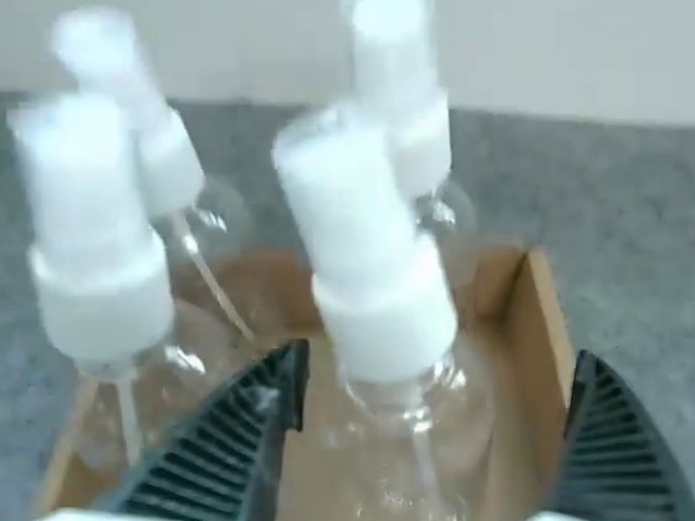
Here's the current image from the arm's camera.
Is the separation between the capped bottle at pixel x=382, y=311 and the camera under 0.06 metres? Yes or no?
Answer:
No.
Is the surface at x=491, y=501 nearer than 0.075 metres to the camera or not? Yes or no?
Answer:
No.
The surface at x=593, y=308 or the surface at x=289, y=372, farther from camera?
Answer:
surface at x=593, y=308
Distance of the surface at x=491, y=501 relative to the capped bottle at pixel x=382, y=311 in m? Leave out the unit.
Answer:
0.125
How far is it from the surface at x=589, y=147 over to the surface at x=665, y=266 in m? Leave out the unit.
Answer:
0.085
